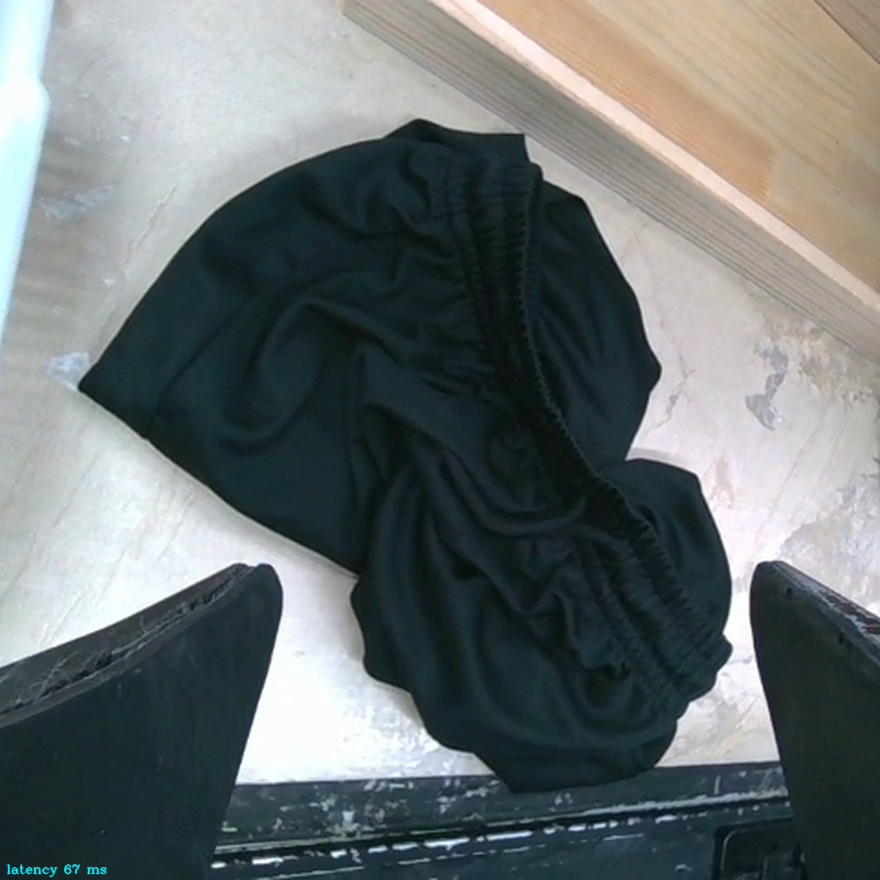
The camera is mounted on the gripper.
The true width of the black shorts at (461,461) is 310 mm.
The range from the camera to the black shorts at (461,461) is 346 mm.
